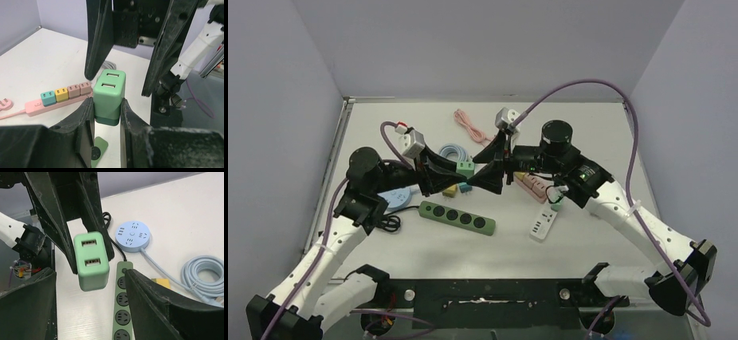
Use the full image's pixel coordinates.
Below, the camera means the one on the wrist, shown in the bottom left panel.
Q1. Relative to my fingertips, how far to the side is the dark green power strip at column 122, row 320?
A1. right by 7.3 centimetres

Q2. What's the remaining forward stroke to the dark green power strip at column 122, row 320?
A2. 5.1 centimetres

